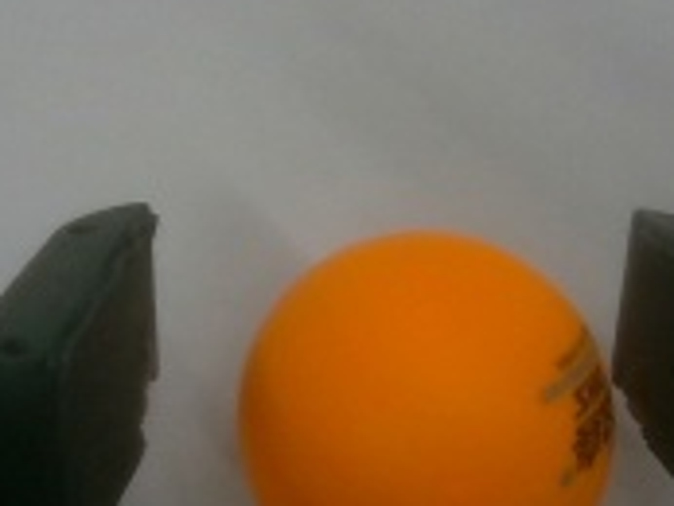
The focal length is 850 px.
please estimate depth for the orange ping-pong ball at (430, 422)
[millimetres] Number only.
83
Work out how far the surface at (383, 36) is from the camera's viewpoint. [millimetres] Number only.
139
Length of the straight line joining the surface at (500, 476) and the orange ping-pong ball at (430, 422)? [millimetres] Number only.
8
